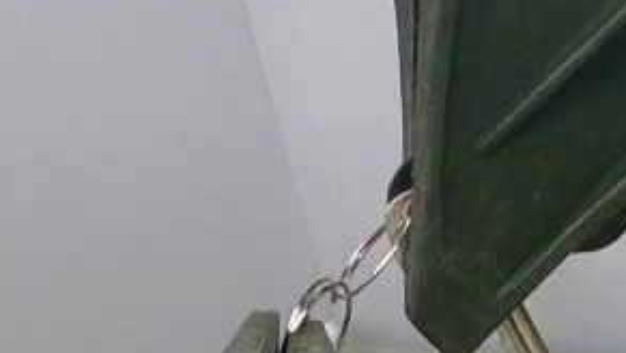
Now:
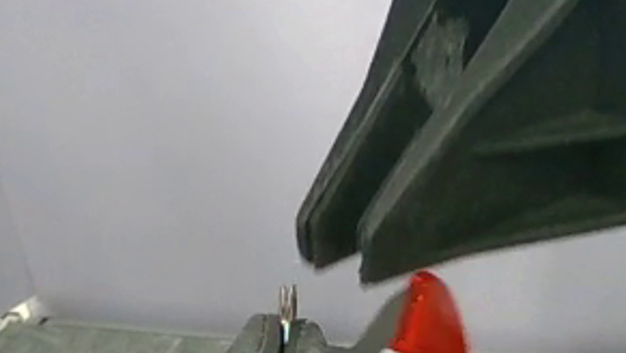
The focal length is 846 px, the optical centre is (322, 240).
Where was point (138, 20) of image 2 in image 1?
hidden
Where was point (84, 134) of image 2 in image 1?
[378, 159]
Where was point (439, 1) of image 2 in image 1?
moved
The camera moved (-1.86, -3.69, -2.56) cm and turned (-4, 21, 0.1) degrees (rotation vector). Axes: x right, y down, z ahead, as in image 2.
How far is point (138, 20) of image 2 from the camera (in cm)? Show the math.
Match in image 1: hidden, so can't triangulate
Estimated depth ≈ 79.6 cm
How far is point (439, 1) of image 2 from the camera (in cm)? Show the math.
Match in image 1: it moved, so can't triangulate
Estimated depth ≈ 20.3 cm
